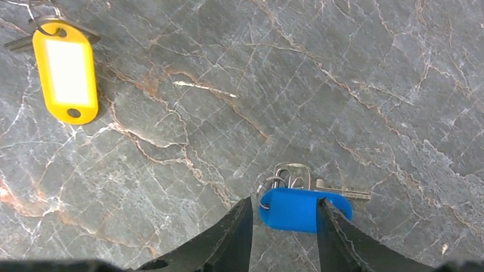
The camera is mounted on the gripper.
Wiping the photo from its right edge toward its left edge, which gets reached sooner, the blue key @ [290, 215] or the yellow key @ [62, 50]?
The blue key
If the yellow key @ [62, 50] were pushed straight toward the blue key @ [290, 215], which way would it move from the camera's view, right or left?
Right
